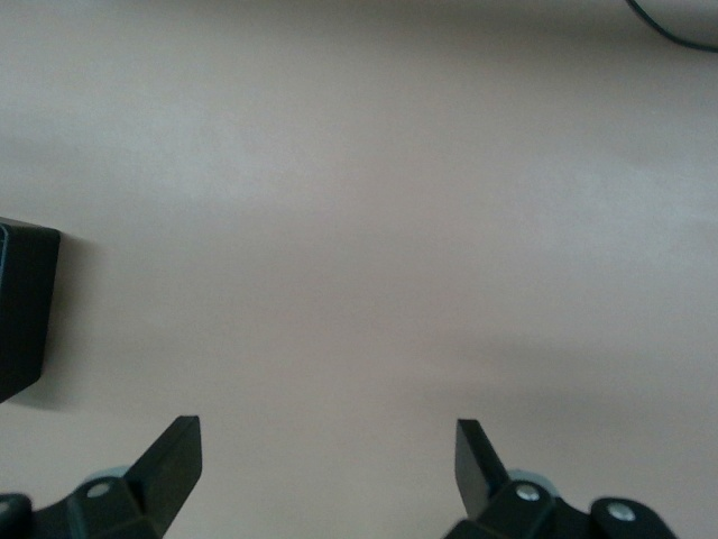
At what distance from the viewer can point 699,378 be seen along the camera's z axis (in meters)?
0.602

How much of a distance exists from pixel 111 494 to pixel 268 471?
0.573 m

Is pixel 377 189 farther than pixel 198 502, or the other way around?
pixel 198 502

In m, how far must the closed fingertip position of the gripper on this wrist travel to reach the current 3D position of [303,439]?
0.494

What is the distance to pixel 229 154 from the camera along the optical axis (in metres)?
0.585

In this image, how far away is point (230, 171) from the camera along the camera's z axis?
58.7 cm

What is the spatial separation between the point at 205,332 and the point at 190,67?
0.360 meters

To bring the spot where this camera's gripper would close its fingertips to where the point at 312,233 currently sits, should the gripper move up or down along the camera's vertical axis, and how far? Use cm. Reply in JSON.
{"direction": "up", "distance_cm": 11.2}

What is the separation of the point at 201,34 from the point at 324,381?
498 millimetres

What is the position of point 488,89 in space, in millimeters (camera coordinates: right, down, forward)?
(168, -241, 573)

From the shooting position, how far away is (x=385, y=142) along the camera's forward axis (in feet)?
1.905

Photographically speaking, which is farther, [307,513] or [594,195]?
[307,513]

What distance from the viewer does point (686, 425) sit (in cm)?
60.7

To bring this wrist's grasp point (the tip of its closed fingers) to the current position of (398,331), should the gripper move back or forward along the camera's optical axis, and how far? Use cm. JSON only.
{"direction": "forward", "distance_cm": 43.8}

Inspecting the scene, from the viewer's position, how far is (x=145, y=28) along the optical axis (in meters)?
0.573

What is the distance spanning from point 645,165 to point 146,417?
0.776 metres

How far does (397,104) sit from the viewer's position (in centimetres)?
57.6

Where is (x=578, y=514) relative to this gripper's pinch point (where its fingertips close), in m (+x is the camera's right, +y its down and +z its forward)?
(0.063, -0.001, -0.061)

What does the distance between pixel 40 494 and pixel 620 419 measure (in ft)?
2.773

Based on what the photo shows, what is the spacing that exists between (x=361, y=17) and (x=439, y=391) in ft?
1.692

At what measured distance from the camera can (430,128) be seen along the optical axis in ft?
1.897

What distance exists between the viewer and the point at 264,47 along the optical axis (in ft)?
1.880

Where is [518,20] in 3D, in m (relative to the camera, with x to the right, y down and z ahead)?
(0.206, -0.329, 0.565)

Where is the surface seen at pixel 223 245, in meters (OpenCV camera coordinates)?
(-0.190, -0.036, 0.596)

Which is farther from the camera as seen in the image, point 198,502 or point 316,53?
point 198,502
